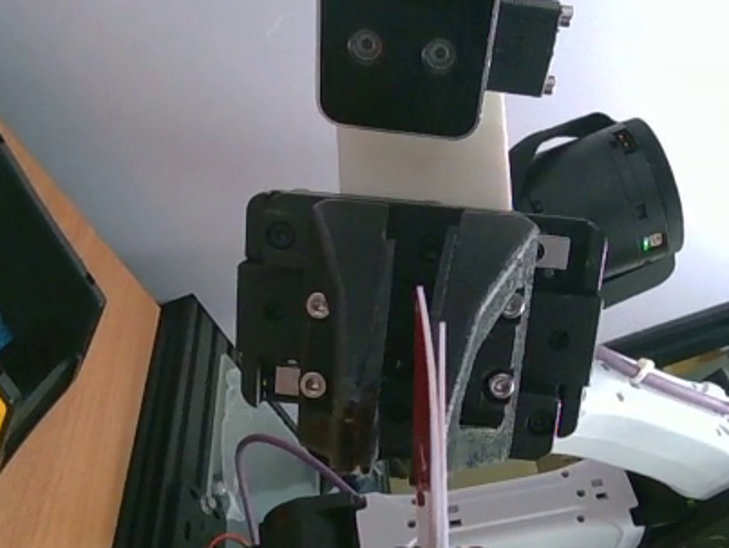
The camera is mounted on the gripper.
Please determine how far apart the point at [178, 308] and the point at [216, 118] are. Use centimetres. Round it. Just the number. 21
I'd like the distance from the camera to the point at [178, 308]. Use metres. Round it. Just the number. 0.72
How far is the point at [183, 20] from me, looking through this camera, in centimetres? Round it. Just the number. 56
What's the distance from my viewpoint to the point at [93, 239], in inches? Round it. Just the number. 24
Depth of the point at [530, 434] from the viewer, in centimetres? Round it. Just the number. 19
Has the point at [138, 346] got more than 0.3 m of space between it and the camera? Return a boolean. true
